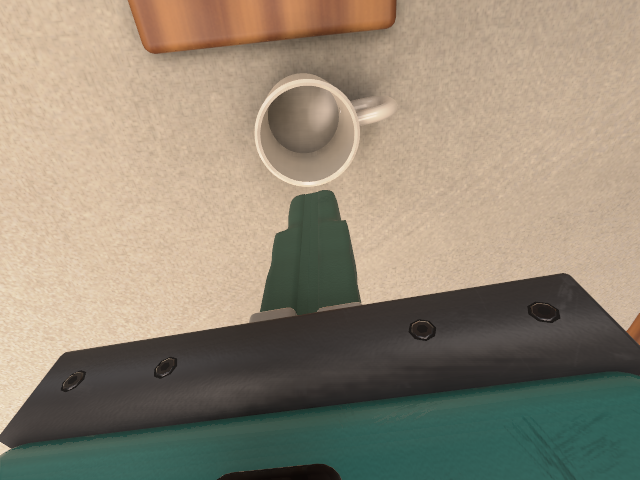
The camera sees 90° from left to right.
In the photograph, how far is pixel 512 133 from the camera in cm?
32.2

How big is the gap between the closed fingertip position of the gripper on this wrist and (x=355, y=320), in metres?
0.094

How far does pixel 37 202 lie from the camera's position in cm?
31.7

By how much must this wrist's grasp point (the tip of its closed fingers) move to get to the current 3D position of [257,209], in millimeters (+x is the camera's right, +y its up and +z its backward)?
(-65, 19, -189)

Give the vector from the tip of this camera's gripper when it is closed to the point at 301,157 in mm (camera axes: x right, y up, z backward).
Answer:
(-15, 62, -145)

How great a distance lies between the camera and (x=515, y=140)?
32.6cm

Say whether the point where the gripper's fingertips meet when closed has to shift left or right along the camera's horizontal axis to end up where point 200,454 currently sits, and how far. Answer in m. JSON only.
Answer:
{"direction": "left", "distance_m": 0.016}

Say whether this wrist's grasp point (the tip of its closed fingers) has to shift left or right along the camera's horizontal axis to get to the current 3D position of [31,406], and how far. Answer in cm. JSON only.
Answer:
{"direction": "left", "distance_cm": 5.5}

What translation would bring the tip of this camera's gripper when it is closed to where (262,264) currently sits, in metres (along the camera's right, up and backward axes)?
(-0.066, -0.043, -0.227)

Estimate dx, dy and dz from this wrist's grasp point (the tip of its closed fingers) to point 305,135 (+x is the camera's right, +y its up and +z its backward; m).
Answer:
(-0.012, 0.083, -0.147)

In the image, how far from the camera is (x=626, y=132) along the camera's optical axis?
13.08 inches

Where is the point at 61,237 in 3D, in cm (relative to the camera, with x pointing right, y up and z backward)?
(-27.2, 0.3, -33.8)

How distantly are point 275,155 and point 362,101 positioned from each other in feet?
0.285

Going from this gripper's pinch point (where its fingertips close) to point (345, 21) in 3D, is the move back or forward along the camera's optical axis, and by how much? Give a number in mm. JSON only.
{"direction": "forward", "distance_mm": 96}

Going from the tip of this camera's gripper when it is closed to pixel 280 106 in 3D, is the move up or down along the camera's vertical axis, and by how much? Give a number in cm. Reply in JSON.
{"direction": "up", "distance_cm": 10.4}

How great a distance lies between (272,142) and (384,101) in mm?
99

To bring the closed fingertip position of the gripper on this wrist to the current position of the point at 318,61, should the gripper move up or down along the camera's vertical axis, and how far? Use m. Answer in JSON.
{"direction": "up", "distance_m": 0.138}

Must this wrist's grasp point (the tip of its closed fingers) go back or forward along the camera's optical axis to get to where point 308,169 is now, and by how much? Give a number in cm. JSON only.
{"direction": "forward", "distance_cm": 12.0}

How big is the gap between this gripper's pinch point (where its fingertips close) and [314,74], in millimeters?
181

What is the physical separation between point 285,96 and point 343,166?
9.1 centimetres
